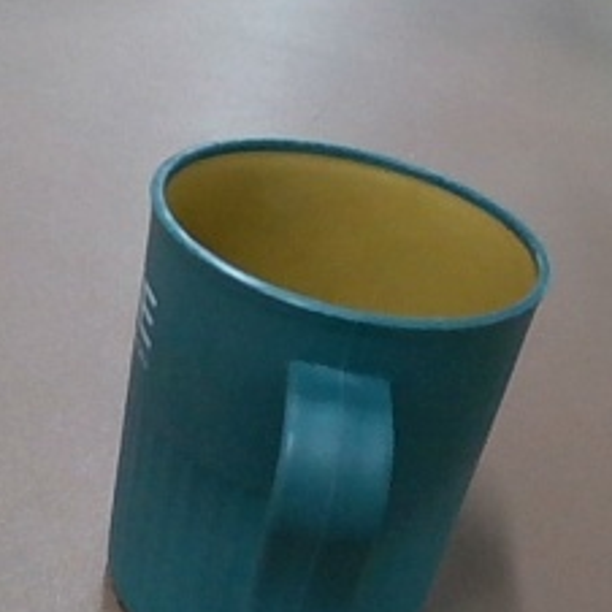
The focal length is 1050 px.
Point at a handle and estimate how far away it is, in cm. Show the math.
Location: (337, 421)
Endpoints: (260, 553), (357, 576)
Size in pixels = √((357 - 260)² + (576 - 553)²) = 100 px
Physical size ≈ 1.6 cm
Distance = focal length · physical size / size in pixels = 1050 · 1.6 / 100 = 16.8 cm
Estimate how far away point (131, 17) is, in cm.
67.6
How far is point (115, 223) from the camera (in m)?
0.40
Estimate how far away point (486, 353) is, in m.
0.19
